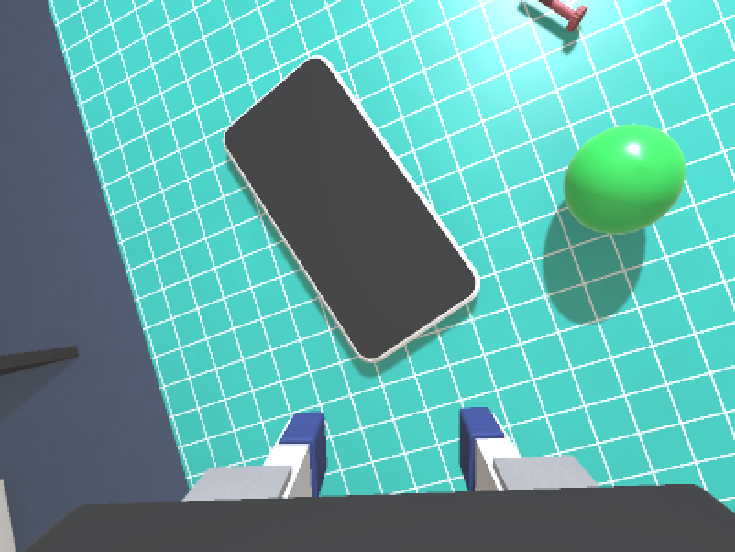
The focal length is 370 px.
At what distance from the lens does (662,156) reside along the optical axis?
0.116 meters

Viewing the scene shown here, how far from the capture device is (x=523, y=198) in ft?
0.539

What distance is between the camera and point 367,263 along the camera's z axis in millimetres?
175

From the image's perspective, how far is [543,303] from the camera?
0.159 m

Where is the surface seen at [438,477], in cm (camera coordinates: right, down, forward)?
(3.4, 9.5, 16.8)

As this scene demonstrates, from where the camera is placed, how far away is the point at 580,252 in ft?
0.513

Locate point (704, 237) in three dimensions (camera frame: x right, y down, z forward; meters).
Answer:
(0.140, -0.016, 0.143)

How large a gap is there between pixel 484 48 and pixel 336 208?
0.100 m

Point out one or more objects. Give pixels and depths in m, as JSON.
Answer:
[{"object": "bolt", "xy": [556, 4], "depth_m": 0.159}, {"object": "ball", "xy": [624, 178], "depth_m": 0.119}, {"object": "phone", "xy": [349, 211], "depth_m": 0.179}]

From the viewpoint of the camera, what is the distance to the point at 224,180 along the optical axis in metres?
0.208

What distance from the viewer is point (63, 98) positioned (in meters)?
1.362

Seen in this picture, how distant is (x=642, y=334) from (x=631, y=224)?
0.053 m

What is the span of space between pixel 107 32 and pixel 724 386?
358 millimetres

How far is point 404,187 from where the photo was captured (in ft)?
0.563

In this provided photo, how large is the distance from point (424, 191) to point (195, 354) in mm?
149
